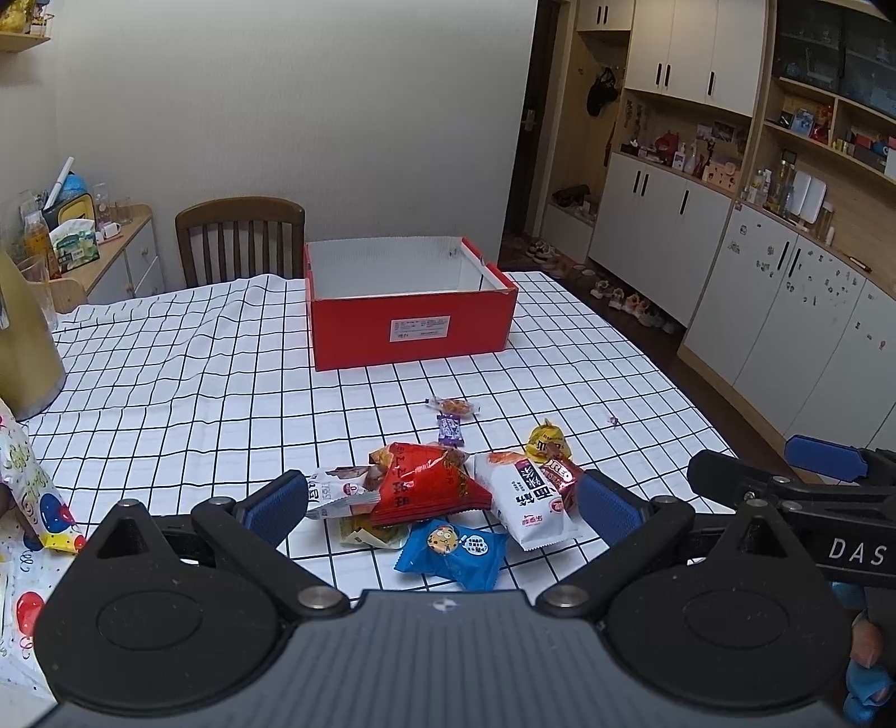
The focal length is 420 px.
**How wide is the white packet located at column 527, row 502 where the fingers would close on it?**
2.2 in

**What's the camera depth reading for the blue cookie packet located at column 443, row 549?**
12.4 in

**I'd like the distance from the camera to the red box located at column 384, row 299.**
19.6 in

